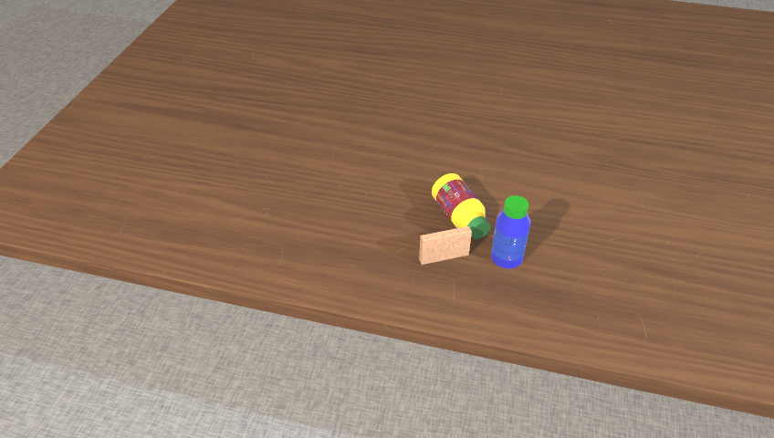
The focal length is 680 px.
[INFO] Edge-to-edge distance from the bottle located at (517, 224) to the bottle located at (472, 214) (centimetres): 1.7
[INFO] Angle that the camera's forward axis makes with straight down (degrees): 46
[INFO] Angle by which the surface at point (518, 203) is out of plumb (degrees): 90
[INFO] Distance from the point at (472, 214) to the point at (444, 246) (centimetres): 6.4
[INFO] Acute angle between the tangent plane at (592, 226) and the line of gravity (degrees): 90
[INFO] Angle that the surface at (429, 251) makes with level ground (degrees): 90
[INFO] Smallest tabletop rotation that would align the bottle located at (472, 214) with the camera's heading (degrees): 25
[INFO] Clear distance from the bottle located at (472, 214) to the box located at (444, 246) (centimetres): 0.9
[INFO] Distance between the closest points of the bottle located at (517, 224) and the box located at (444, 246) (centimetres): 3.0
